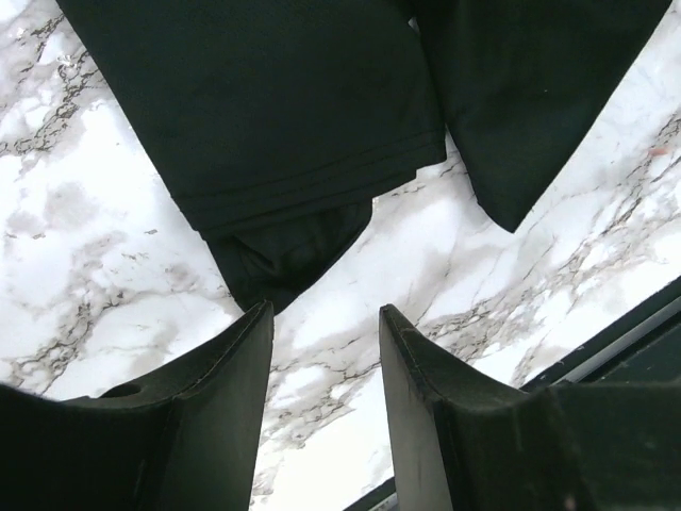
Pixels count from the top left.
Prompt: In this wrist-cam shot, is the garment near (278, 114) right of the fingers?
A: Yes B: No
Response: B

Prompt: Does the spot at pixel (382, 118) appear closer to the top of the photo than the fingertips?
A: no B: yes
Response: B

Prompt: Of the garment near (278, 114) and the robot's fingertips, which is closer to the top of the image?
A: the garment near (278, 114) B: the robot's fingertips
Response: A

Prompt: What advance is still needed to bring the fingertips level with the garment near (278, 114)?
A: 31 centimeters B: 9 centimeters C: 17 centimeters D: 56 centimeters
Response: B

